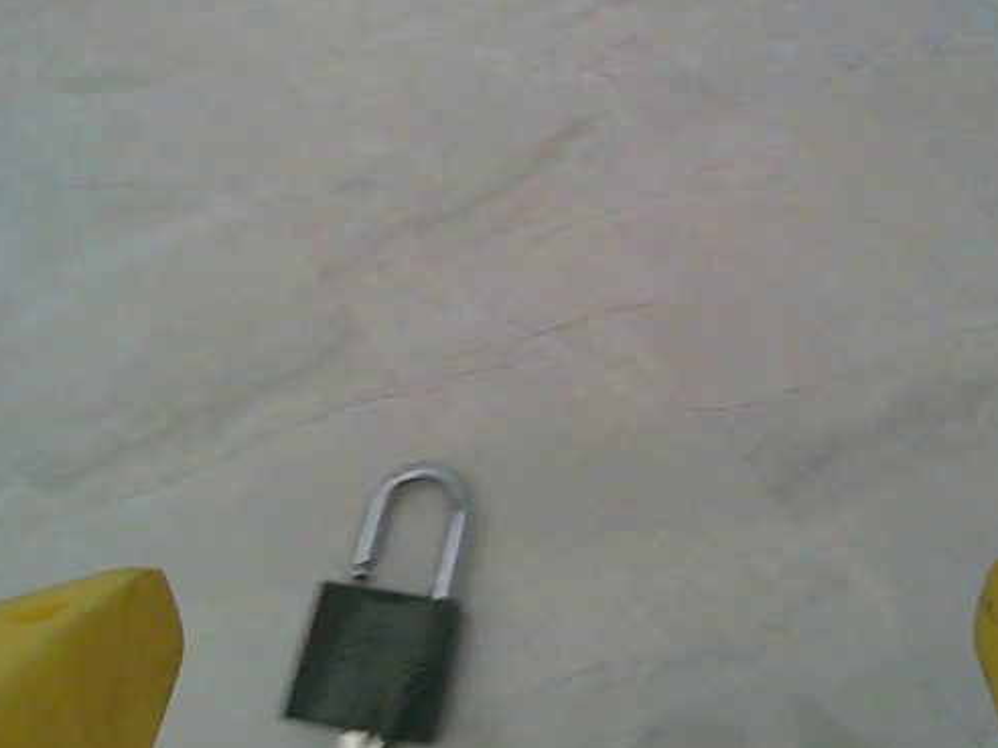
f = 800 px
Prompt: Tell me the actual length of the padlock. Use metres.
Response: 0.059 metres

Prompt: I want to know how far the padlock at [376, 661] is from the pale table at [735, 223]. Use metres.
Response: 0.142 metres

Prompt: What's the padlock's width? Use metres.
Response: 0.030 metres

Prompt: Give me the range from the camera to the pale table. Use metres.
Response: 0.222 metres

